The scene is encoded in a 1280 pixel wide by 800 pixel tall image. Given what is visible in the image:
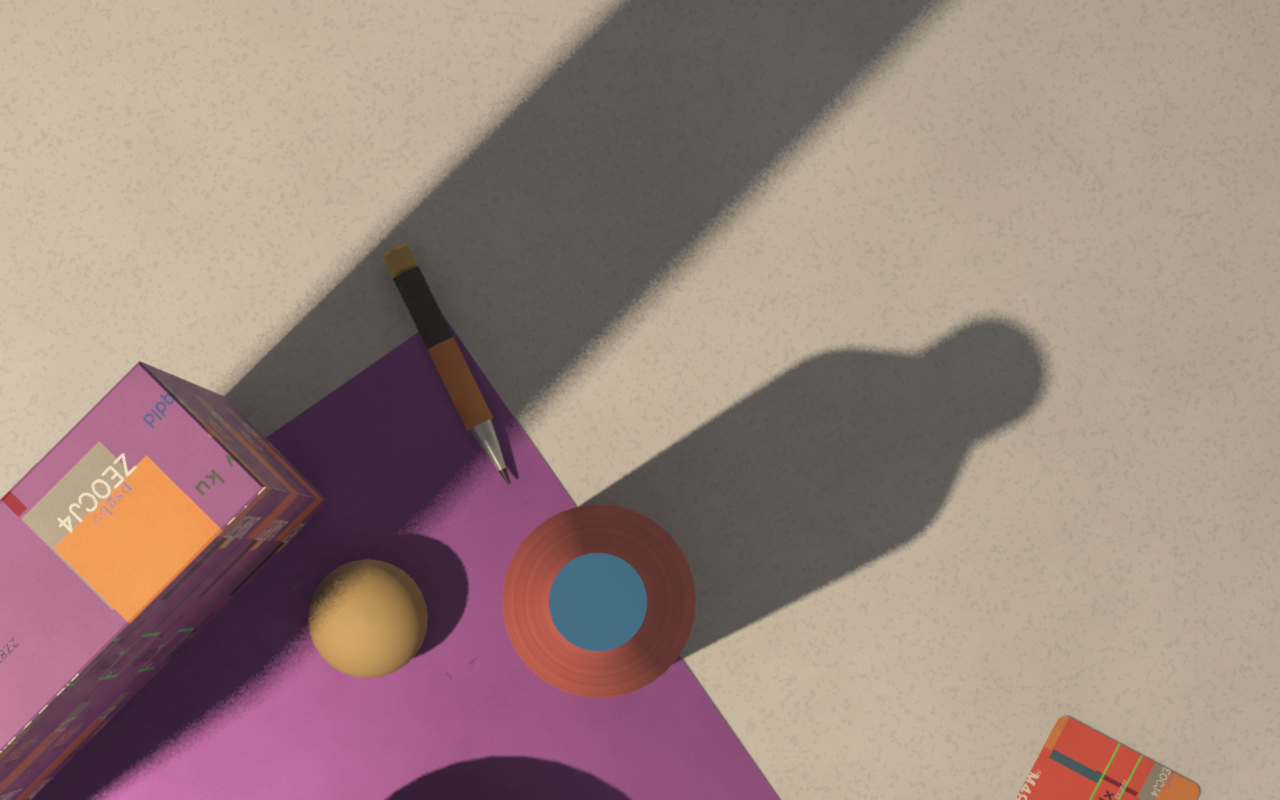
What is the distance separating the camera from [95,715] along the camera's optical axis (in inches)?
65.03

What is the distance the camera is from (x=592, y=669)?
159.8 cm

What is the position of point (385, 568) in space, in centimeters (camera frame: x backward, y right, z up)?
(-171.1, -8.5, -5.6)

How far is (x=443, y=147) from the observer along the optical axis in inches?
68.69

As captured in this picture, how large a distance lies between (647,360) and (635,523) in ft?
0.46

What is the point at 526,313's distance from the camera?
1.74 metres

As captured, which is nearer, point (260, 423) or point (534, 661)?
point (534, 661)

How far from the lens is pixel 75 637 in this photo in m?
1.44

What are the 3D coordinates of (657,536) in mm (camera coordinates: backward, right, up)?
(-1612, 5, -43)

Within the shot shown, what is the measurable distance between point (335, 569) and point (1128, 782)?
27.7 centimetres

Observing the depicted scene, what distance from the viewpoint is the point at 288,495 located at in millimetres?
1550

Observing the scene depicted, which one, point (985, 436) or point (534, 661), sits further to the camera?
point (985, 436)

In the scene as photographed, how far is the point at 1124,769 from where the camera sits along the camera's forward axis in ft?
5.70

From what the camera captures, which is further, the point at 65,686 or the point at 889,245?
the point at 889,245

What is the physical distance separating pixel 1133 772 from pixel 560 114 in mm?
295

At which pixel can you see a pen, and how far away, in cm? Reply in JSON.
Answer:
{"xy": [444, 352], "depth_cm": 173.2}

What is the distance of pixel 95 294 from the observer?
174.3 cm

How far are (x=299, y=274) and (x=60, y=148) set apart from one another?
92 millimetres
